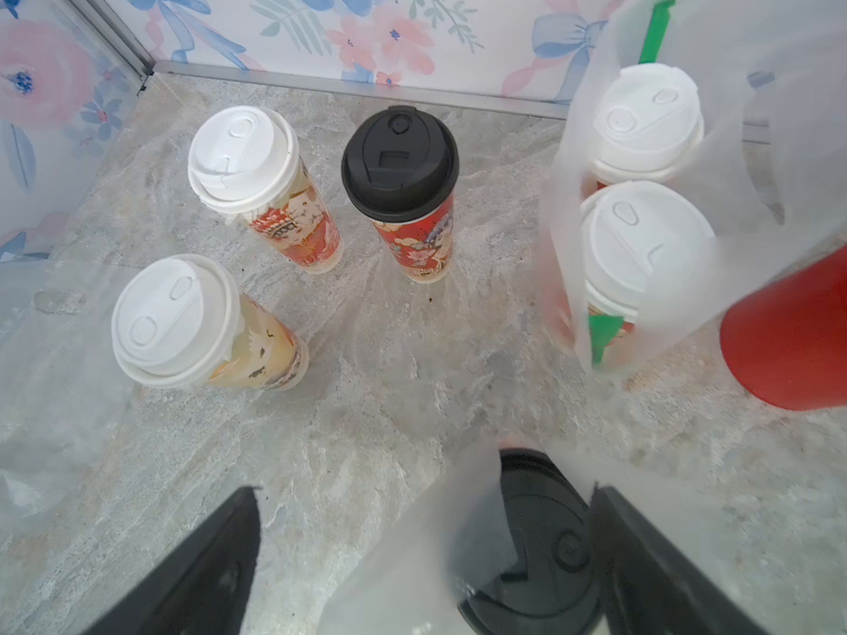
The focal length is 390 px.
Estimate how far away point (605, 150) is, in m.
0.267
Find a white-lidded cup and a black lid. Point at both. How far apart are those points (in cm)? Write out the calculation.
White-lidded cup: at (650, 113), depth: about 26.7 cm
Black lid: at (401, 151), depth: about 28.3 cm
Offset across the image: about 17.2 cm
Depth offset = 28.3 - 26.7 = 1.6 cm
Total distance = sqrt(offset across the image^2 + depth offset^2) = sqrt(17.2^2 + 1.6^2) = 17.3 cm
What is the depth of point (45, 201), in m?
0.564
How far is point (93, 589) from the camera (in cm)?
37.9
